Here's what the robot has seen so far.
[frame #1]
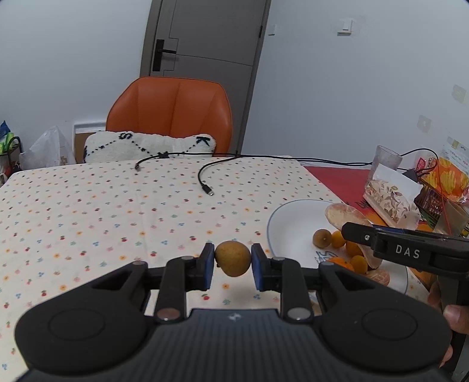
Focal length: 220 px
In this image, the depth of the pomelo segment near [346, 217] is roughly 22 centimeters.
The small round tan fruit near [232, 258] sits 14 centimeters from the camera.
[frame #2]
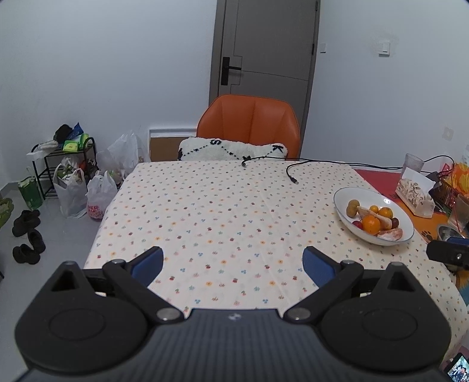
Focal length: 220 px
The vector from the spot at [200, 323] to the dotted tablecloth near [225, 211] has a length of 39 centimeters.
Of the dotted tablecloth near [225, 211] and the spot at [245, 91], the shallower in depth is the dotted tablecloth near [225, 211].
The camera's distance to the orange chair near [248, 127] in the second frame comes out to 105 centimeters.
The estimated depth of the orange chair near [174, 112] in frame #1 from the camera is 80 centimeters.
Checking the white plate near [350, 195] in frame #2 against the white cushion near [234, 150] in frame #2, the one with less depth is the white plate.
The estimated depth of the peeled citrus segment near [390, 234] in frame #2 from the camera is 36 centimeters.
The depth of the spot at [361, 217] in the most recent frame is 43 centimeters.
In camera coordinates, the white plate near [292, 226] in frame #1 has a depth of 30 centimeters.
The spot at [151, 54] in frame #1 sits 124 centimeters from the camera.
